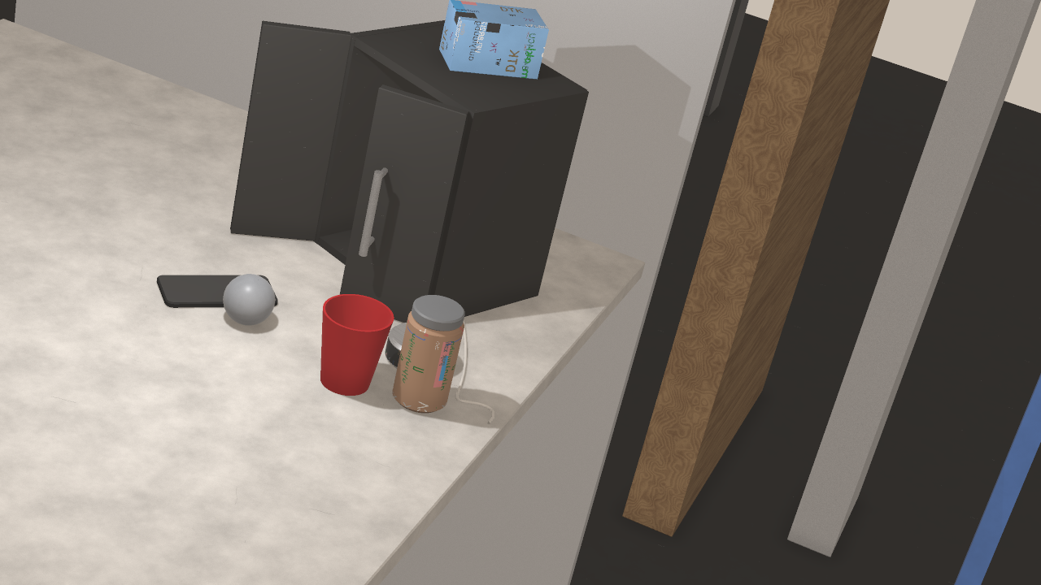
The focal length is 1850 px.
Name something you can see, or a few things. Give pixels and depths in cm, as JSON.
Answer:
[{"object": "jar", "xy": [429, 353], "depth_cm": 226.1}, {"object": "cup", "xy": [352, 342], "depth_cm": 225.8}]

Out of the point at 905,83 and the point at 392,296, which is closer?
the point at 392,296

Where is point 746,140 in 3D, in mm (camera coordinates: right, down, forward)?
(420, -281, 3431)

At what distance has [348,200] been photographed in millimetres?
2630

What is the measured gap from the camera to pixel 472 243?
2472 millimetres

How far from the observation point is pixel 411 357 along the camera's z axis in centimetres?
227.3

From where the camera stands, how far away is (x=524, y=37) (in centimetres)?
244.9

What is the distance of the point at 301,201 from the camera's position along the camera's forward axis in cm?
259.6

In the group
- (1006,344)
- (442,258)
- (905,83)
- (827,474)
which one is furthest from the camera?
(905,83)

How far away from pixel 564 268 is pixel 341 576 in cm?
84.7

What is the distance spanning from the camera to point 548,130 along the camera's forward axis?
246.6 centimetres

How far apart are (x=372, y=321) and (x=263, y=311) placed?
0.494ft

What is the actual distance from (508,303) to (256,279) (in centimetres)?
39.2

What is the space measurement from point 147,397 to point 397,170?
1.451 ft

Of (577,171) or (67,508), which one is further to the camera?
(577,171)

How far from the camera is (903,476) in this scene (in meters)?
4.24

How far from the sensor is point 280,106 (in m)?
2.52

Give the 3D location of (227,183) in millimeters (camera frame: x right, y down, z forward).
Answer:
(-434, -162, 2737)
